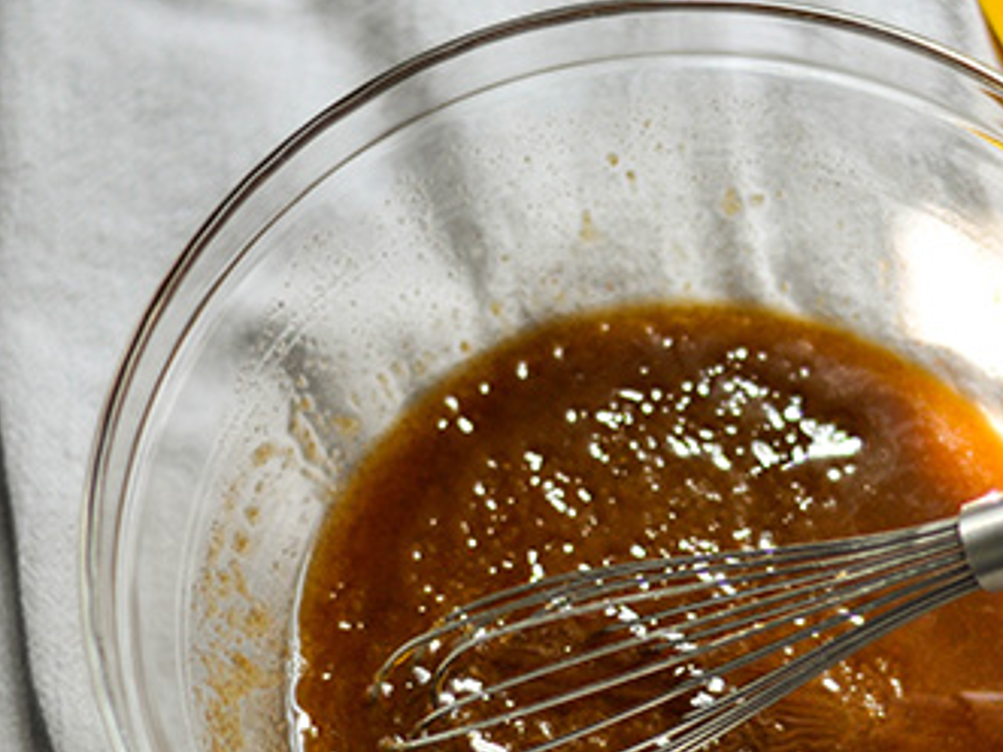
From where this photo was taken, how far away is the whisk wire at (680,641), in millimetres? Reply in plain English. In this image, the depth of the whisk wire at (680,641) is roughly 573 millimeters.
